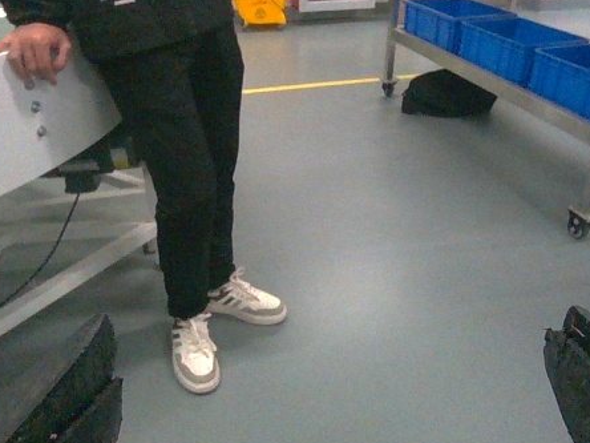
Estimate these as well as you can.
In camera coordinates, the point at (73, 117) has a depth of 1.03 m.
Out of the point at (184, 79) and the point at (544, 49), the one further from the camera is the point at (544, 49).
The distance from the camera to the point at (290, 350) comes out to 1.44 m.
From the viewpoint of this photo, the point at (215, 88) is 1.17 m away.
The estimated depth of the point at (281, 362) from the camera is 1.41 m.
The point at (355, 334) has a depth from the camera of 1.50 m.
